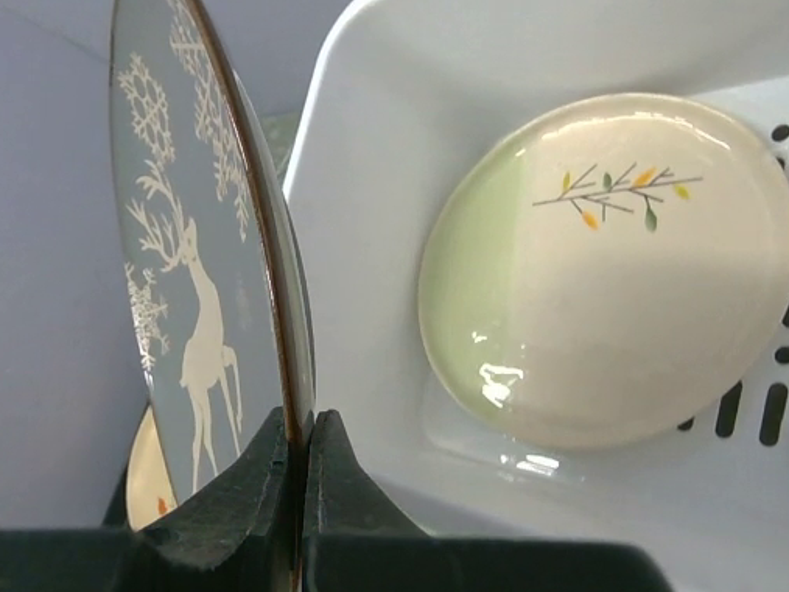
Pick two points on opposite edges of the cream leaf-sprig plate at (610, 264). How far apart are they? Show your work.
Physical size: about 20.5 cm
Edges: (606, 95), (606, 446)
Size in pixels = 446 - 95 = 351 px
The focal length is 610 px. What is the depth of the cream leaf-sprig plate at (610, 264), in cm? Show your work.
Distance from the camera = focal length * physical size / size in pixels = 610 * 20.5 / 351 = 35.6 cm
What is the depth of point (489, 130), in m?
0.42
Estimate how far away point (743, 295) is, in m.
0.29
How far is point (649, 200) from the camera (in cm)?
33.5
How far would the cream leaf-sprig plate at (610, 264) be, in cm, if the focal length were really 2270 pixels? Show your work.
Distance from the camera = focal length * physical size / size in pixels = 2270 * 20.5 / 351 = 132.6 cm
